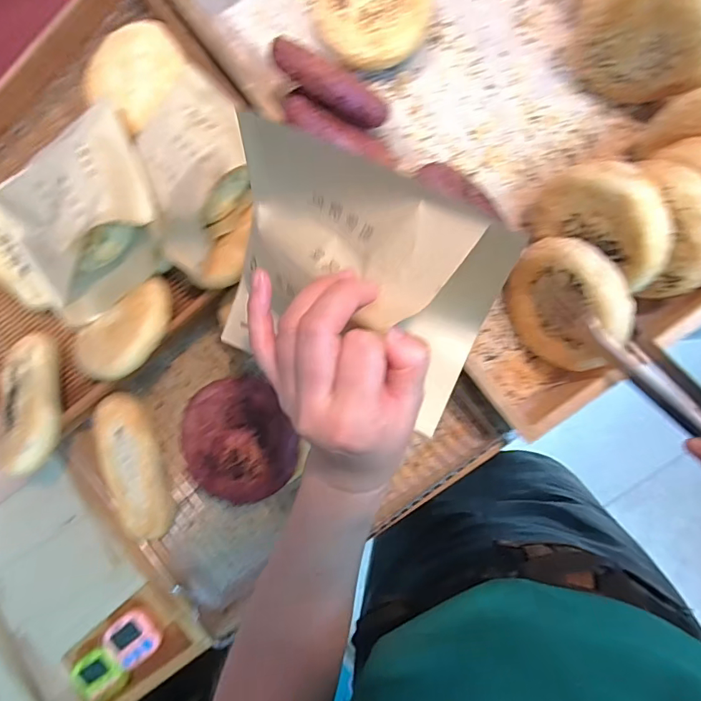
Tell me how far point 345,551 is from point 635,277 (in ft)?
1.055

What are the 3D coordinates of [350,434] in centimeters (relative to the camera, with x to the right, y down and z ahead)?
(0.0, 3.9, 20.9)

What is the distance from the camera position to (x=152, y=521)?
0.476 meters

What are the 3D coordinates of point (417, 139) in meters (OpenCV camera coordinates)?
(0.071, -0.224, 0.484)

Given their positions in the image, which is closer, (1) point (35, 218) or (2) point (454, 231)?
(2) point (454, 231)

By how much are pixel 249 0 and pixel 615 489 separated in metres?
1.428

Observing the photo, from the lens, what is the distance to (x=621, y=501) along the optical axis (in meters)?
1.320

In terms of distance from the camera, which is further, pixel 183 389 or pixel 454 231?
pixel 183 389

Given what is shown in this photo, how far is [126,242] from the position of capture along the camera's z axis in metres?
0.421

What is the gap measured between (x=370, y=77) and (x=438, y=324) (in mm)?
341

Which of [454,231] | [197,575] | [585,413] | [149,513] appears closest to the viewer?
[454,231]

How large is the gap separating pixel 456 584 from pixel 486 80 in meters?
0.492

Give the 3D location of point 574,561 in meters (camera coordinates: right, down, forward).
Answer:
(0.200, 0.188, 0.406)

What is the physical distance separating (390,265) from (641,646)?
0.274 meters

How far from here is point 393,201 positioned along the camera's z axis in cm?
24.2

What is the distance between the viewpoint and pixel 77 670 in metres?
0.577

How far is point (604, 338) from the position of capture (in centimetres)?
37.1

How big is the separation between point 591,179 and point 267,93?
0.988ft

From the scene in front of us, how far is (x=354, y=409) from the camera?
0.686ft

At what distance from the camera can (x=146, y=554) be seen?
1.696 feet

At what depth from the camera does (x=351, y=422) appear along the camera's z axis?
0.209 metres

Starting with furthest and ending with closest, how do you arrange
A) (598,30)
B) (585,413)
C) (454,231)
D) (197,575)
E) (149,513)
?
(585,413) → (197,575) → (149,513) → (598,30) → (454,231)

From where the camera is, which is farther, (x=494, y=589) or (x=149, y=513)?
(x=149, y=513)
